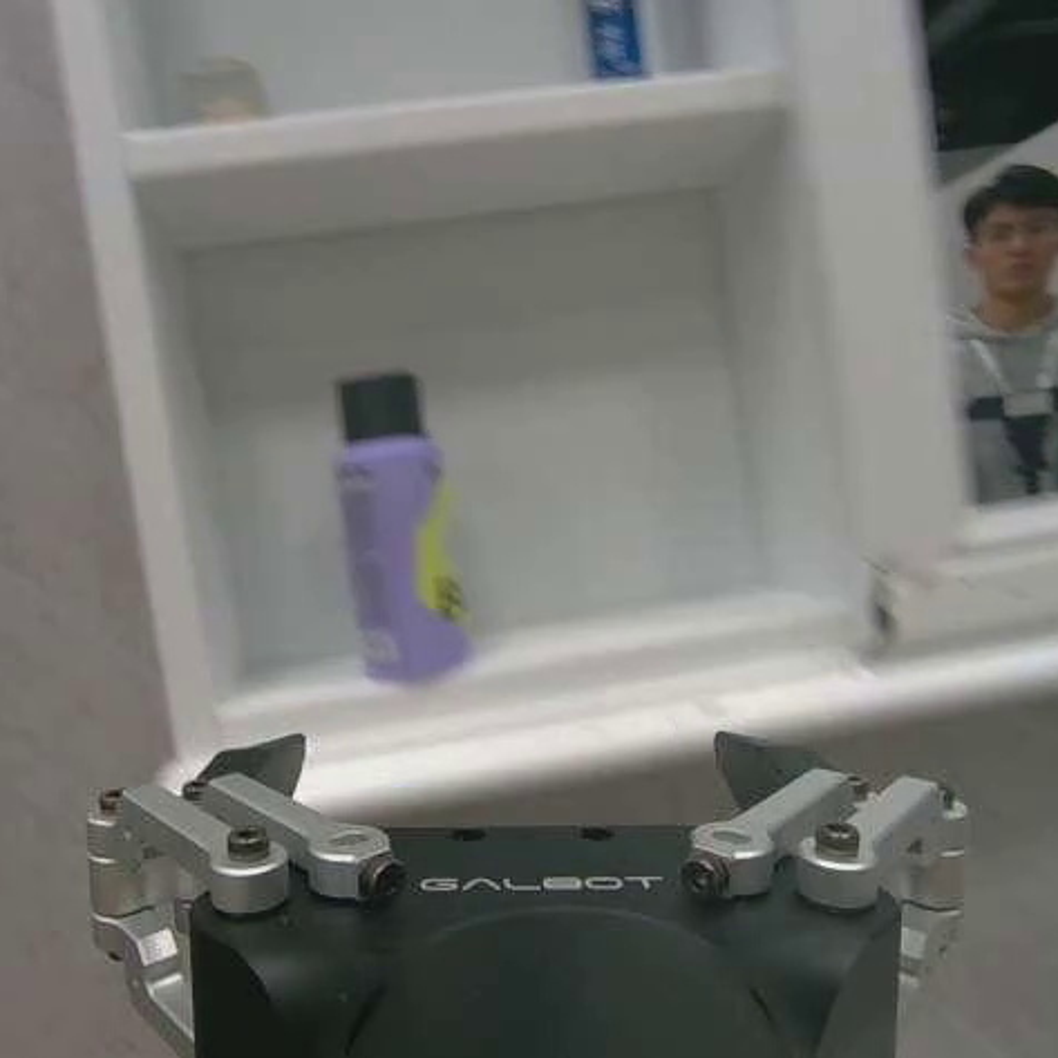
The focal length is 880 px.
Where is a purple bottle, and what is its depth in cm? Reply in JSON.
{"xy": [397, 493], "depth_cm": 36.1}
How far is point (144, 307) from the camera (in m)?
0.346
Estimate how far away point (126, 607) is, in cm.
43.4
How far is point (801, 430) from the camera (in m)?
0.381
